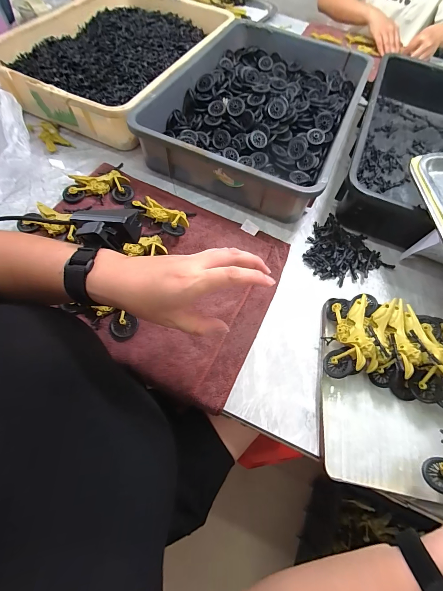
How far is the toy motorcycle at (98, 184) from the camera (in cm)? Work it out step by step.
Edge pixels: (62, 195), (130, 182)
True size ≈ 12.4 cm
Size in the image = √((130 - 62)² + (195 - 182)²) = 69 px
Focal length ≈ 290 px
Distance from the camera = focal length × true size / size in the image = 290 × 12.4 / 69 = 52.1 cm
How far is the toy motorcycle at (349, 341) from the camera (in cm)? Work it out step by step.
Edge pixels: (356, 296), (356, 374)
True size ≈ 10.9 cm
Size in the image = 374 - 296 = 78 px
Distance from the camera = focal length × true size / size in the image = 290 × 10.9 / 78 = 40.5 cm
